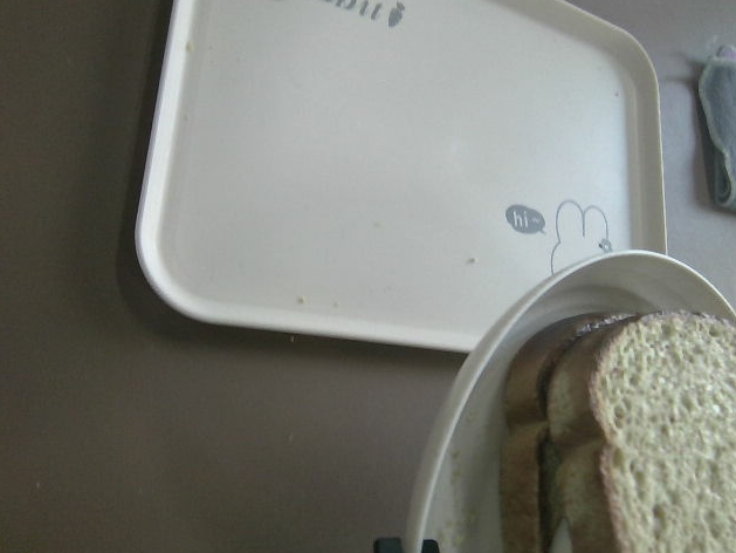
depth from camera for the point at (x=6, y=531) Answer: 191 millimeters
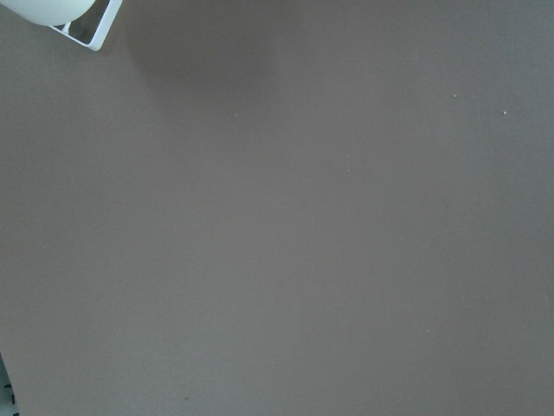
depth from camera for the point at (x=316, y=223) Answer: 336 millimeters
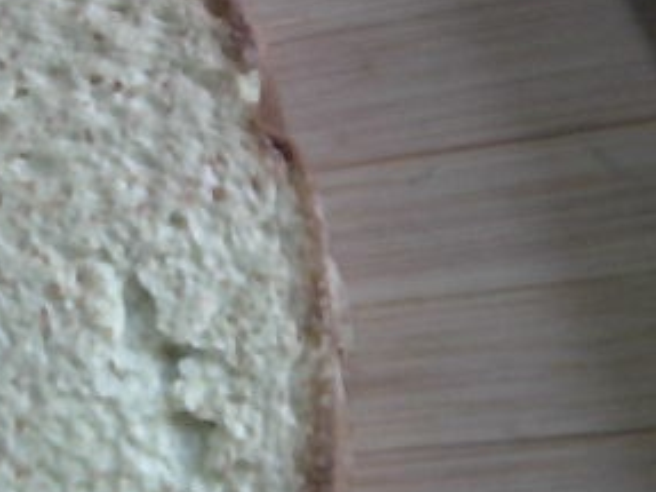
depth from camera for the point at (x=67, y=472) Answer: 146 millimeters
